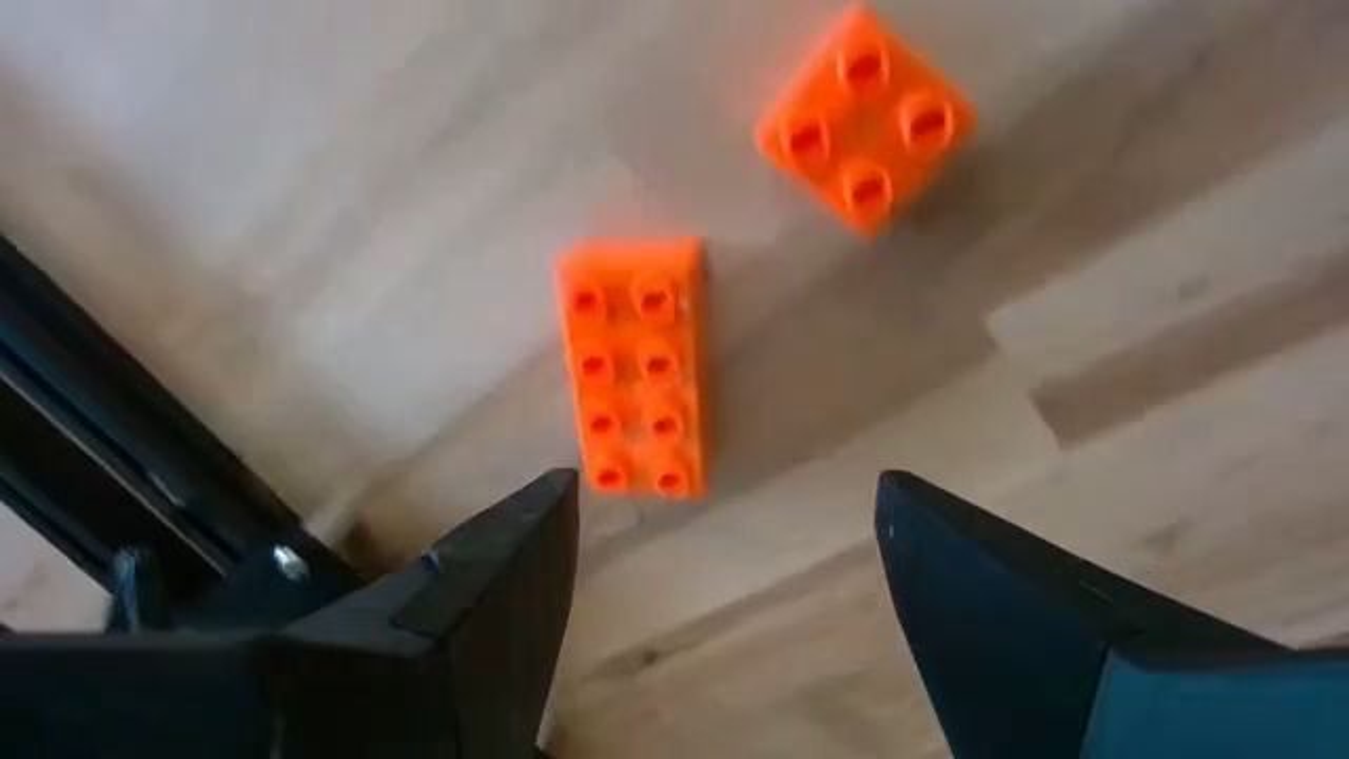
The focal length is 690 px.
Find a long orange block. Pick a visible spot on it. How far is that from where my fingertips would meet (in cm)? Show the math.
Where the fingertips would meet: at (743, 505), depth ≈ 11.0 cm
Long orange block: at (635, 365), depth ≈ 16.8 cm
Forward = object depth - fingertip depth = 16.8 - 11.0 = 5.8 cm
Right of the fingertips ≈ -2.1 cm
Down from the fingertips ≈ -2.4 cm
Total distance = √(forward² + right² + down²) = √(5.8² + (-2.1)² + (-2.4)²) = 6.6 cm
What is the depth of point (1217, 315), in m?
0.155
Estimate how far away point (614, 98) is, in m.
0.157
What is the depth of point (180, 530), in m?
0.221
